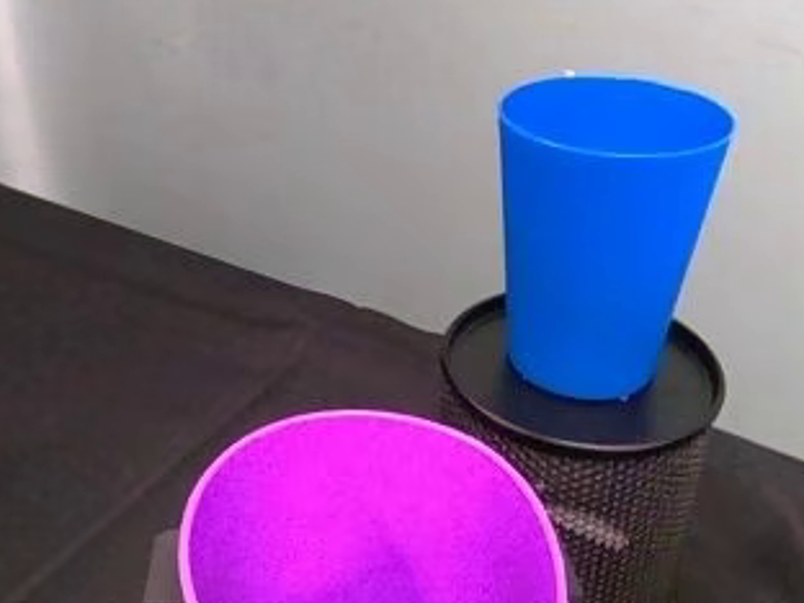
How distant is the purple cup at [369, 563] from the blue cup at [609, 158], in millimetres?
131 millimetres
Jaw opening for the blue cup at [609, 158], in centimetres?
roughly 5.1 centimetres
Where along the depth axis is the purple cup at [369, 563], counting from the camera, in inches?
6.6 inches.
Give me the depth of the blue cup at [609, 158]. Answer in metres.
Around 0.253 metres.
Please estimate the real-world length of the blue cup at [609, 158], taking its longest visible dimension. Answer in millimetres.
It's 95 millimetres long.
